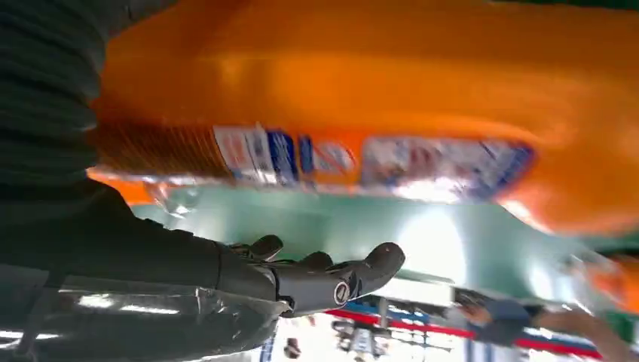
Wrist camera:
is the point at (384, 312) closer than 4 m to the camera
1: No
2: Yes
2
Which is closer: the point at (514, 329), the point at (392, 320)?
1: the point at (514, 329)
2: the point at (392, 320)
1
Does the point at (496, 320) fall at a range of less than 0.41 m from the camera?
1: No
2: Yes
1
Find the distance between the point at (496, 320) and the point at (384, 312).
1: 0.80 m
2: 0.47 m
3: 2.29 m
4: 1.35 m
4
